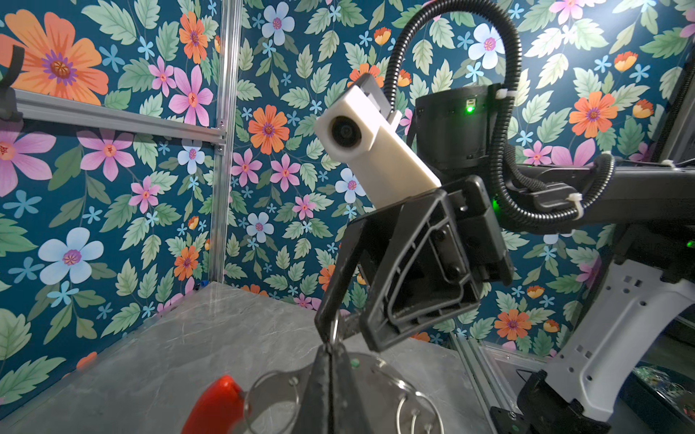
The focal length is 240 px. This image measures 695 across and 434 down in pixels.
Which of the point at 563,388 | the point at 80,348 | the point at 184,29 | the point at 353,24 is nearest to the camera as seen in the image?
the point at 563,388

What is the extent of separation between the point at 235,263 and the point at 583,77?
0.97 meters

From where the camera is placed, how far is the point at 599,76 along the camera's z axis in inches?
20.01

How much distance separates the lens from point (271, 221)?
0.72 m

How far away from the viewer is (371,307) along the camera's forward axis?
0.11 metres

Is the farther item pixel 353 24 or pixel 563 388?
pixel 353 24

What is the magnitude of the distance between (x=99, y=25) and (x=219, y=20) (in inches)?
11.88

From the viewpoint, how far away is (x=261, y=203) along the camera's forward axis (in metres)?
0.71

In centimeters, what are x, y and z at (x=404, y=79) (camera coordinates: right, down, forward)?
(16.3, -31.3, 58.0)

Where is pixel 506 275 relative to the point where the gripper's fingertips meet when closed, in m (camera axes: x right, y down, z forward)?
(0.100, -0.019, 0.046)

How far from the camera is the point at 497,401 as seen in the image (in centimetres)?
51.8

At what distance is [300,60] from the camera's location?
24.07 inches

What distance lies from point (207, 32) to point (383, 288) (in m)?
0.70

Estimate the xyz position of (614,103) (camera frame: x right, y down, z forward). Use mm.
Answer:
(589, -228, 514)

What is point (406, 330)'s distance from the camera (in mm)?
120

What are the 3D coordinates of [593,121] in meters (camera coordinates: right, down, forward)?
(0.560, -0.198, 0.527)

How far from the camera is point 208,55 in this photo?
574 mm

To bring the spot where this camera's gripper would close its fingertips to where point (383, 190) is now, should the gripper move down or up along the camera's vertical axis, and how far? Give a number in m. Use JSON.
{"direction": "up", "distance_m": 0.069}

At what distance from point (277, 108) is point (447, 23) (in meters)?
0.44

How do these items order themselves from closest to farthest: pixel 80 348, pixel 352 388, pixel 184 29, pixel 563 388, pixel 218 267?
pixel 352 388 → pixel 563 388 → pixel 80 348 → pixel 184 29 → pixel 218 267

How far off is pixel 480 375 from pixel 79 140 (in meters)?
0.89

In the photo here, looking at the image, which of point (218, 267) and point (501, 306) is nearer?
point (501, 306)

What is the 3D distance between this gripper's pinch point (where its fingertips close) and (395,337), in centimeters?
3.3

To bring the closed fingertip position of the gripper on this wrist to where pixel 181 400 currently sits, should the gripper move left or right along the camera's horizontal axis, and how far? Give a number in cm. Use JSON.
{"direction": "left", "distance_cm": 25.4}

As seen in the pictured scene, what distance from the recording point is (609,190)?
0.764 feet

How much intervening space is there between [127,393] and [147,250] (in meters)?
0.25

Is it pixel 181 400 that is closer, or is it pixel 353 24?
pixel 181 400
